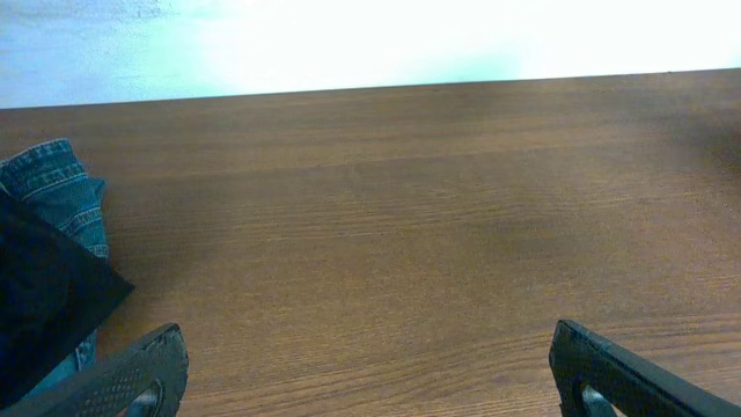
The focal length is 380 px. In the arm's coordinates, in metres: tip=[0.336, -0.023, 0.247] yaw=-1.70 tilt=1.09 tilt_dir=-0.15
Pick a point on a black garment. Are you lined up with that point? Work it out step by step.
Black garment: pixel (63, 290)
Where the gripper would land if lowered vertically: below the image
Error right in the image: about -0.217 m
Error up in the image: about 0.082 m
Image right, in the arm's axes = (cos(yaw), sin(yaw)) = (cos(-1.70), sin(-1.70)) = (-0.129, -0.992)
Image up, in the arm's axes = (-sin(yaw), cos(yaw)) = (0.992, -0.129)
Move = error right * image right + error up * image up = -0.217 * (-0.129, -0.992) + 0.082 * (0.992, -0.129) = (0.109, 0.205) m
Goal = tip + move = (0.336, -0.023) + (0.109, 0.205) = (0.445, 0.182) m
Length of the move = sqrt(0.109^2 + 0.205^2) = 0.232 m
Lined up (within 0.02 m)? 0.232 >= 0.02, so no
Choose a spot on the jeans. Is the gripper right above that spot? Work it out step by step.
Jeans: pixel (44, 178)
Where the gripper would land if lowered vertically: below the image
Error right in the image: about -0.307 m
Error up in the image: about 0.204 m
Image right, in the arm's axes = (cos(yaw), sin(yaw)) = (cos(-1.70), sin(-1.70)) = (-0.129, -0.992)
Image up, in the arm's axes = (-sin(yaw), cos(yaw)) = (0.992, -0.129)
Move = error right * image right + error up * image up = -0.307 * (-0.129, -0.992) + 0.204 * (0.992, -0.129) = (0.242, 0.278) m
Goal = tip + move = (0.336, -0.023) + (0.242, 0.278) = (0.578, 0.255) m
Length of the move = sqrt(0.242^2 + 0.278^2) = 0.369 m
Lined up (within 0.02 m)? 0.369 >= 0.02, so no
